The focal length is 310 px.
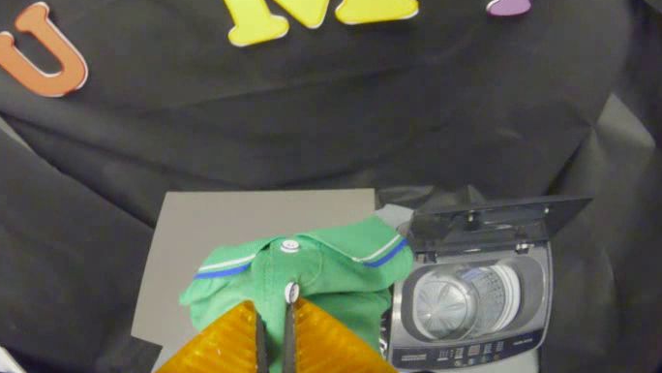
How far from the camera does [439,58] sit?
58.2 cm

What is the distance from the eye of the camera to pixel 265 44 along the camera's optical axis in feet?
1.64

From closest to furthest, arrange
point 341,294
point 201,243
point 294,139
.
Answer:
1. point 341,294
2. point 201,243
3. point 294,139

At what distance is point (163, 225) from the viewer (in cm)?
45.5

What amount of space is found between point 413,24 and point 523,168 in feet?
2.36

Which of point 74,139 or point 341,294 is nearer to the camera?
point 341,294

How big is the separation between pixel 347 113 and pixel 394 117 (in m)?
0.12

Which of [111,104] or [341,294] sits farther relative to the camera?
[111,104]

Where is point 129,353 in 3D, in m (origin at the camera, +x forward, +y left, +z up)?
(0.866, 0.756, -0.785)

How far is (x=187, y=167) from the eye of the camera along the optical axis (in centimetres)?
85.5

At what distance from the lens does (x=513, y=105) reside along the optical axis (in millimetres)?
721

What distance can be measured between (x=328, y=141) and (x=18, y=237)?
102.2 centimetres

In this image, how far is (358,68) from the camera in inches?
23.32

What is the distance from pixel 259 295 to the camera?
0.13 metres

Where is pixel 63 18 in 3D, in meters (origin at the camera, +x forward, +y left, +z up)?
(0.328, 0.483, 0.366)

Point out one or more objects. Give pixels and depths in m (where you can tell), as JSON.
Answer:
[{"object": "small grey top-loading washing machine", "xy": [471, 352]}, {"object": "grey tabletop", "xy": [222, 234], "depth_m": 0.438}, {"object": "round drum", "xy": [456, 302]}, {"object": "green polo shirt", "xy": [334, 270], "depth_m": 0.145}]

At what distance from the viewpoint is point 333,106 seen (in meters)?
0.69

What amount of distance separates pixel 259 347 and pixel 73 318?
3.824ft
